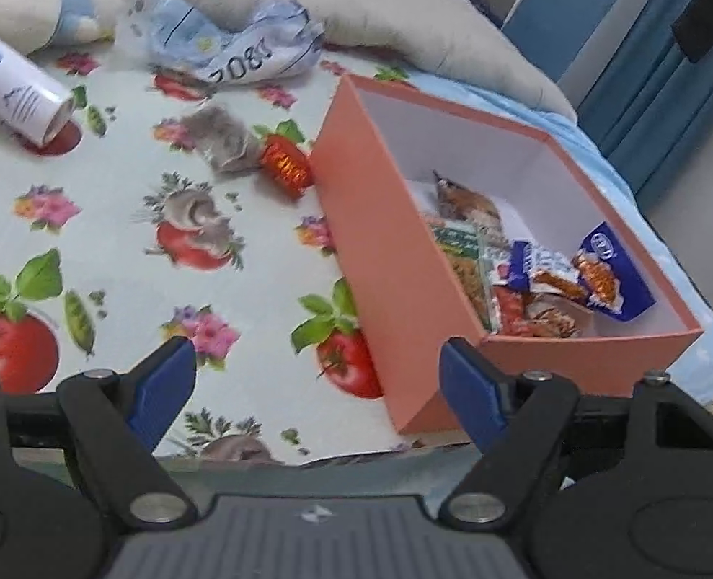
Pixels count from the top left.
Question: Give the 3D distance separating the open salmon-pink cardboard box at x=385, y=267 and the point at x=422, y=155.
Answer: approx. 25.9 cm

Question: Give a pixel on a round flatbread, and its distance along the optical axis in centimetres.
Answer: I can't spot any round flatbread.

Question: From where this photo was taken, how far away is the red foil snack at x=285, y=162?
Answer: approx. 52.6 cm

